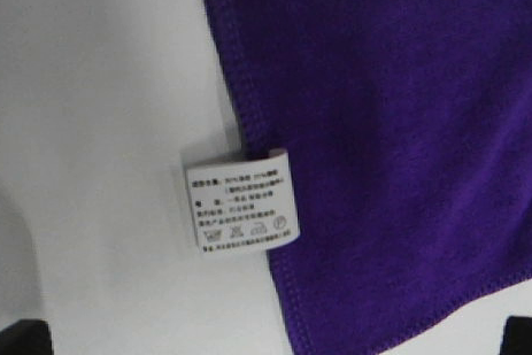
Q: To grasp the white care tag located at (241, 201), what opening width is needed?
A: 2.7 cm.
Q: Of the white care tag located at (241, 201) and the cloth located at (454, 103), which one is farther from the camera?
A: The cloth.
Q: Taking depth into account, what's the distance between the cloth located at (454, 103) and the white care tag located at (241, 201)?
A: 7.5 cm.
